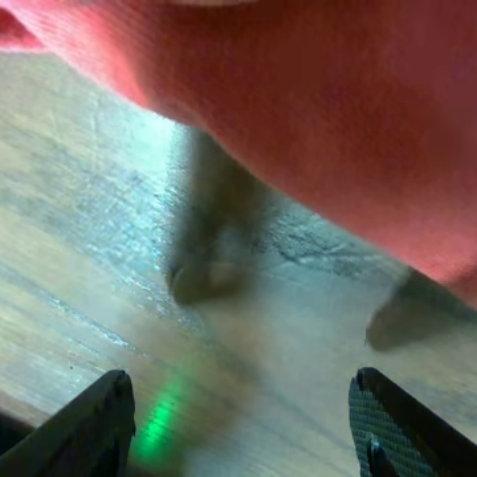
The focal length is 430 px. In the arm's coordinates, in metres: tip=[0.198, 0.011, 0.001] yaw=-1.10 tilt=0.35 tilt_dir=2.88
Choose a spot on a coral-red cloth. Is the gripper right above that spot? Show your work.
Coral-red cloth: pixel (452, 119)
Going straight down, the gripper lands at: (254, 330)
Gap right in the picture: about 0.028 m
Gap up in the picture: about 0.061 m
Picture right, in the arm's axes = (cos(yaw), sin(yaw)) = (cos(-1.10), sin(-1.10)) = (0.454, -0.891)
Picture up, in the arm's axes = (-sin(yaw), cos(yaw)) = (0.891, 0.454)
Move = gap right * picture right + gap up * picture up = 0.028 * (0.454, -0.891) + 0.061 * (0.891, 0.454) = (0.067, 0.003) m
Target = tip + move = (0.198, 0.011) + (0.067, 0.003) = (0.265, 0.014) m
Length of the move = sqrt(0.067^2 + 0.003^2) = 0.067 m
Lined up (within 0.02 m)? 0.067 >= 0.02, so no
